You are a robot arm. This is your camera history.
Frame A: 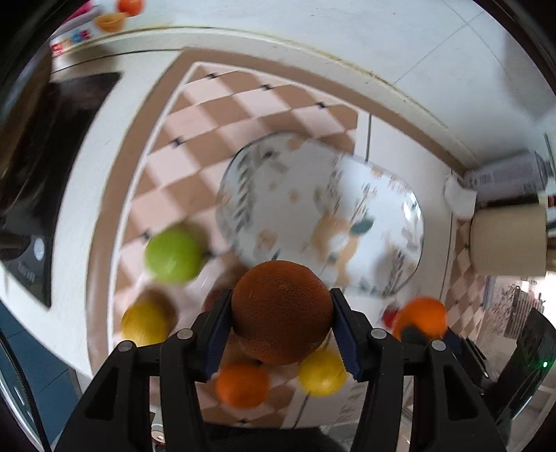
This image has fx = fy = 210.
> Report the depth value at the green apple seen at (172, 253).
17.8 cm.
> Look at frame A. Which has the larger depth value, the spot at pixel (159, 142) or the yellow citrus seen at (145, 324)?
The spot at pixel (159, 142).
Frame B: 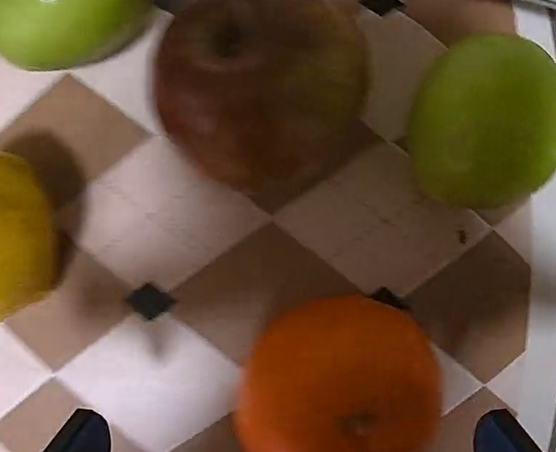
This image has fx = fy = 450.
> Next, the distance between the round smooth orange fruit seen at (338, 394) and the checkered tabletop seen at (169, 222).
8.6 cm.
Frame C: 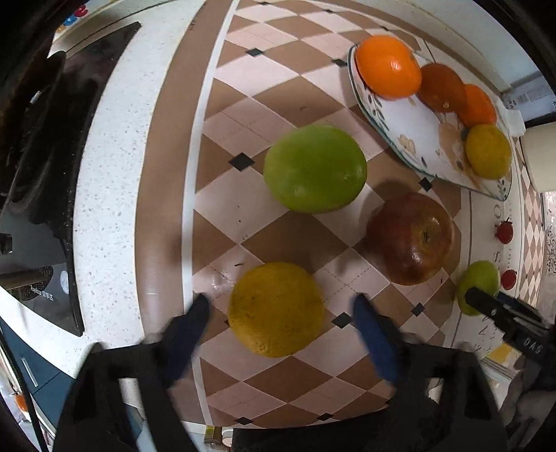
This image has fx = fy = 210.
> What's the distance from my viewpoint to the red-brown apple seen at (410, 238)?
10.9 cm.
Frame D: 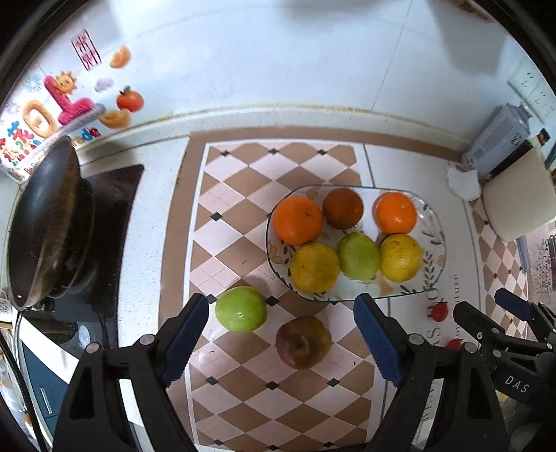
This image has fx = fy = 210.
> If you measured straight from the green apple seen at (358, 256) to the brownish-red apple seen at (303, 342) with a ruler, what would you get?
11.4 cm.
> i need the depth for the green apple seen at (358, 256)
23.4 cm.
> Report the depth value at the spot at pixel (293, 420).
22.1 cm.
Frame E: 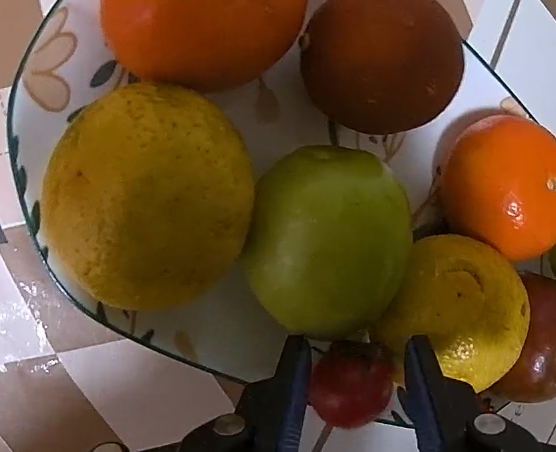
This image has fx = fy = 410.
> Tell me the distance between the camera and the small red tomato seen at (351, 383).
12.2 cm.
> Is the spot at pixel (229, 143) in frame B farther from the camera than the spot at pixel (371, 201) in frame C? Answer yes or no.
No.
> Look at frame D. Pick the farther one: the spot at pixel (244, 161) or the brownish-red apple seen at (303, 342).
The spot at pixel (244, 161).
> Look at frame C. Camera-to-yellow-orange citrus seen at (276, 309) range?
10.4 cm.
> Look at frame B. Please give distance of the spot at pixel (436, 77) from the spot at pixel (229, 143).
6.7 cm.
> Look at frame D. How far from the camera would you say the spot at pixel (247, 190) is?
32.6 cm.
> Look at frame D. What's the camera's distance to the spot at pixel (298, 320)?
22.9 cm.
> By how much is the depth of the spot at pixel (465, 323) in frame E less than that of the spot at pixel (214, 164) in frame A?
11.8 cm.
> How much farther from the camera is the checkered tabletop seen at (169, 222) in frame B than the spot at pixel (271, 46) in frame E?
5.0 cm.
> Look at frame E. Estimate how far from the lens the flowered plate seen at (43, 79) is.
10.5 cm.
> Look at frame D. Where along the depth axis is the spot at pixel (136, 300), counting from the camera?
27.2 cm.
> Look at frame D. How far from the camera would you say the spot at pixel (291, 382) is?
24.1 cm.
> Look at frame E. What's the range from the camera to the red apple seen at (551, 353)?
13.8 cm.
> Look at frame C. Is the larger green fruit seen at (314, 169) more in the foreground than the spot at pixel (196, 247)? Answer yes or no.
Yes.
